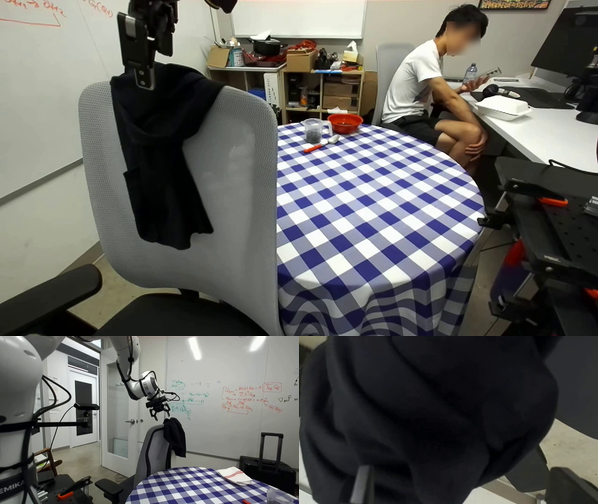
Which sits closer to the camera, the point at [545, 441] or the point at [529, 357], in this frame? point at [529, 357]
How far does the camera sit from the point at [299, 476] (centimetres)? A rough figure will do. Digits only. 112
Now determine: the point at [508, 497] or the point at [520, 372], which is farther from the camera? point at [508, 497]
